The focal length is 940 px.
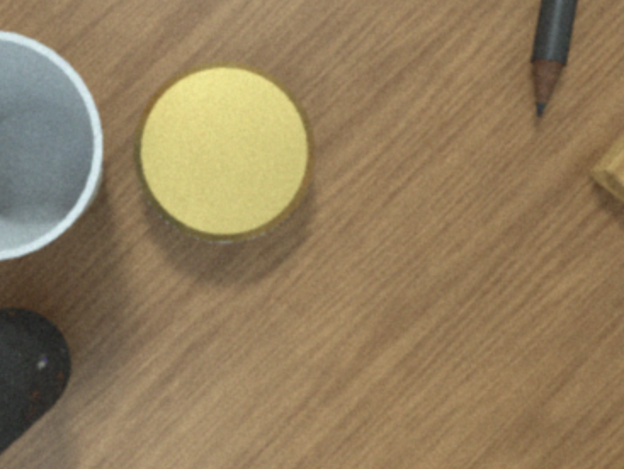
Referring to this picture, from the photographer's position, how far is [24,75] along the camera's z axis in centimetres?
40.4

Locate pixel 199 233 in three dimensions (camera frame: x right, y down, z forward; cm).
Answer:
(-5.2, 0.0, 43.5)

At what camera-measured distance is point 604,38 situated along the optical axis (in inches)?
19.22

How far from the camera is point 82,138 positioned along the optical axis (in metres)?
0.460

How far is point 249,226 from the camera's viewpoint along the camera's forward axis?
17.16 inches

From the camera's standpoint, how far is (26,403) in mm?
357

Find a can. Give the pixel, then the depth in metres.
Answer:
(223,152), 0.435 metres

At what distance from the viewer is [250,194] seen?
43.6 cm

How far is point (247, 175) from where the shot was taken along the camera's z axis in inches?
17.17

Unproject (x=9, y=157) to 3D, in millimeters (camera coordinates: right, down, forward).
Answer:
(-150, -38, 457)

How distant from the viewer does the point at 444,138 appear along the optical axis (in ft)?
1.576
